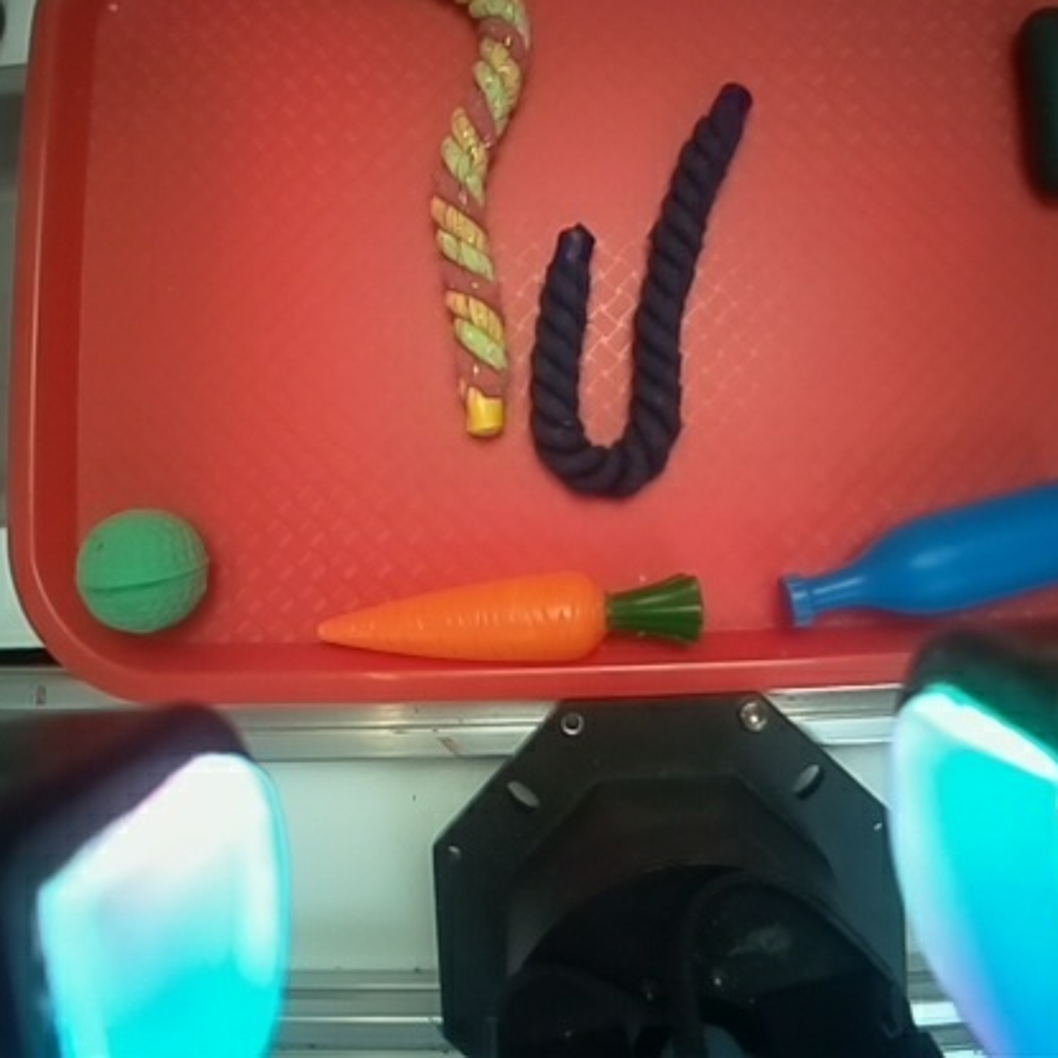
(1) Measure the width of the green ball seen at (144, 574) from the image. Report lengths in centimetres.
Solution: I'd put it at 4.3 centimetres.
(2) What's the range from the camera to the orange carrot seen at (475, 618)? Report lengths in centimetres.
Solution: Roughly 27.7 centimetres.
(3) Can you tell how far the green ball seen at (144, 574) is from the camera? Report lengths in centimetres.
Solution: It's 27.3 centimetres away.
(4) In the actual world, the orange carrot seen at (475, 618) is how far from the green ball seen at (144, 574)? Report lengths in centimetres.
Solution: My estimate is 11.1 centimetres.
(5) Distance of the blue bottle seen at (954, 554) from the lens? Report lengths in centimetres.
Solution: About 27.0 centimetres from the camera.
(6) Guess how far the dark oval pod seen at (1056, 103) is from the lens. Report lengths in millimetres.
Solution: Somewhere near 297 millimetres.
